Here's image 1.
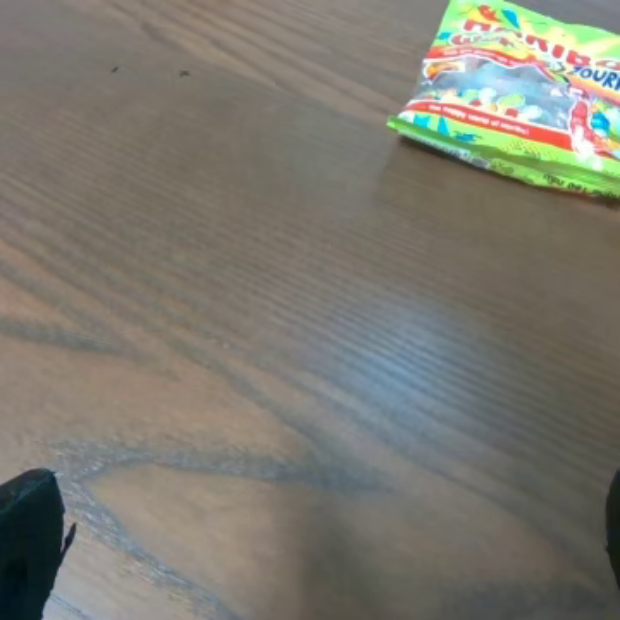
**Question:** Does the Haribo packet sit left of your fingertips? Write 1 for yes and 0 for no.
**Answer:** 0

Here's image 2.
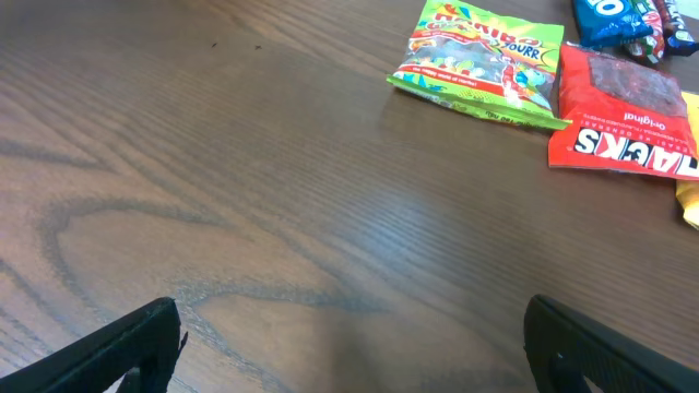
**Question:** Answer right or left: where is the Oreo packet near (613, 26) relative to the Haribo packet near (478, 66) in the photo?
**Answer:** right

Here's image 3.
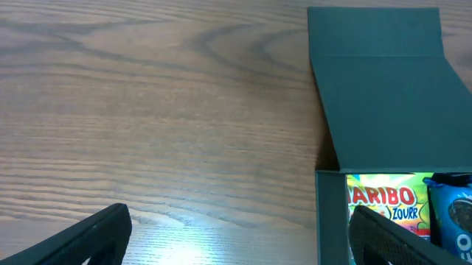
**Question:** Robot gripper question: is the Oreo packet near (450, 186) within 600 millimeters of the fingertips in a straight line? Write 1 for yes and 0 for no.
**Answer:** 1

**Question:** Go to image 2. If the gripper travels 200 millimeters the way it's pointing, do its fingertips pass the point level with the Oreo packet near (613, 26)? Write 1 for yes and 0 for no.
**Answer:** 0

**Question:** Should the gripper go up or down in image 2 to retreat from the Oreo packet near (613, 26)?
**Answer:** down

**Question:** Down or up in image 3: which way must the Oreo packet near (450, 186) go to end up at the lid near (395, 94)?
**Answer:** up

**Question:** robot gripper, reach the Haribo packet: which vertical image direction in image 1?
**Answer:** up

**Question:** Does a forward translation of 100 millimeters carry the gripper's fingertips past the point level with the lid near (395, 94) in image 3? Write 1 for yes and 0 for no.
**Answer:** 0

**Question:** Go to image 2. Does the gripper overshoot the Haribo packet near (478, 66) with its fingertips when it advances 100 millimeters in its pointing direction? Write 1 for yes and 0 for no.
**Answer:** 0

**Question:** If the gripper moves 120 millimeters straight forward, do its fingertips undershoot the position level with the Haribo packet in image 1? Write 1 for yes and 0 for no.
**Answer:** 1

